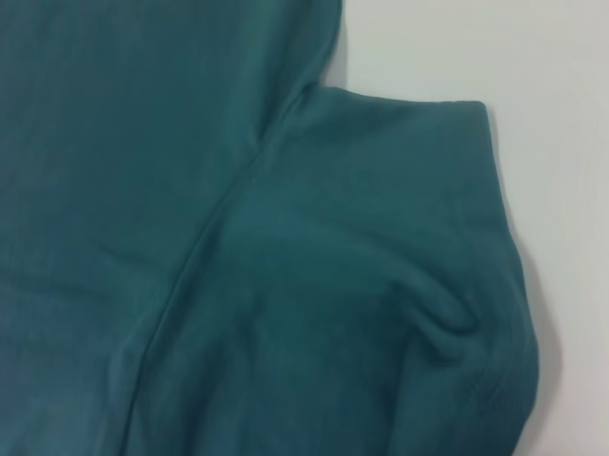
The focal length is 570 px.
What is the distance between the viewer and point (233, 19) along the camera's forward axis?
28.2 cm

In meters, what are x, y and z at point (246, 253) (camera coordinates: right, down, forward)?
(-0.025, 0.009, 0.230)

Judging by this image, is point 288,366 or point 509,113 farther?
point 509,113

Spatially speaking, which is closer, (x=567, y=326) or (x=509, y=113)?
(x=567, y=326)

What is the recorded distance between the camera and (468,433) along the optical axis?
20.0 cm

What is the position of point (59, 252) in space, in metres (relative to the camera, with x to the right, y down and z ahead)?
(-0.100, 0.009, 0.231)

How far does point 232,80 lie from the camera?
10.47 inches

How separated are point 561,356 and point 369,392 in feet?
0.235

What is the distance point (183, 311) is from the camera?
0.220 metres

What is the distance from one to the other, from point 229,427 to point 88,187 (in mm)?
116

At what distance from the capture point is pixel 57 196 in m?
0.242

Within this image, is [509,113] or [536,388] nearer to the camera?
[536,388]

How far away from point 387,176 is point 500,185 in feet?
0.155

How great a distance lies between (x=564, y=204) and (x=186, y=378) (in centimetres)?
16.5

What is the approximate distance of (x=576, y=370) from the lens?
0.691 ft

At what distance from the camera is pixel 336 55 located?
0.273 metres

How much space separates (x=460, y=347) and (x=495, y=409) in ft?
0.078

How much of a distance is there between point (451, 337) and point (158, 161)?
5.53 inches

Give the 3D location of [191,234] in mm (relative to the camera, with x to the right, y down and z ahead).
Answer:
(-48, 2, 235)

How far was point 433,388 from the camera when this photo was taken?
0.672 ft

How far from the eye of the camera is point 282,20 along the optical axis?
0.926 feet
